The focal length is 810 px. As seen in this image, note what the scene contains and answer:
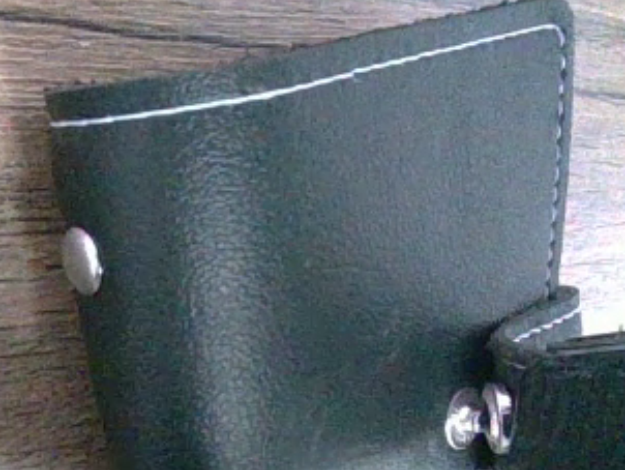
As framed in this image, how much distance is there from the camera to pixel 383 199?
9.8cm

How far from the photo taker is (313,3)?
0.353ft

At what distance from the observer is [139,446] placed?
81mm

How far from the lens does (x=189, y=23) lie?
9.4 centimetres

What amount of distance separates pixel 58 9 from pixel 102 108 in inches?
0.63

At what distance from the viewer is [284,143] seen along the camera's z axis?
85 millimetres

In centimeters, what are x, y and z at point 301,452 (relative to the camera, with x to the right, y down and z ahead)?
(-0.1, 2.5, 9.2)

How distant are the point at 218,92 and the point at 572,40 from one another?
6.6 centimetres

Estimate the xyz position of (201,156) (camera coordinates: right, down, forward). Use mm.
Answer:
(-11, -7, 78)

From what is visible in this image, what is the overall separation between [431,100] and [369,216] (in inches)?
0.66

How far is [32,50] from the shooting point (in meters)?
0.080

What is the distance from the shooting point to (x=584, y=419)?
0.313 feet

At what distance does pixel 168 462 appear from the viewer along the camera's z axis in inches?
3.19

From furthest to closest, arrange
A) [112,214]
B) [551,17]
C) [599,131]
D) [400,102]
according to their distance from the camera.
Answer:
[599,131], [551,17], [400,102], [112,214]

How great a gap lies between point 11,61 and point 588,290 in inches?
4.94

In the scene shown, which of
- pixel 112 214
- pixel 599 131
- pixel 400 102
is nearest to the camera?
pixel 112 214

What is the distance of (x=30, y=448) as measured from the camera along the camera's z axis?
8.2 cm

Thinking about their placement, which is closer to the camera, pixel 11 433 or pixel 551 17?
pixel 11 433

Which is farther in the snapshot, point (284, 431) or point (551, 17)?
point (551, 17)

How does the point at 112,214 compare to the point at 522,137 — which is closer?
the point at 112,214

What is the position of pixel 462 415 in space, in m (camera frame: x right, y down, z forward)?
(0.020, 0.025, 0.113)

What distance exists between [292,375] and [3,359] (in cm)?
3.1
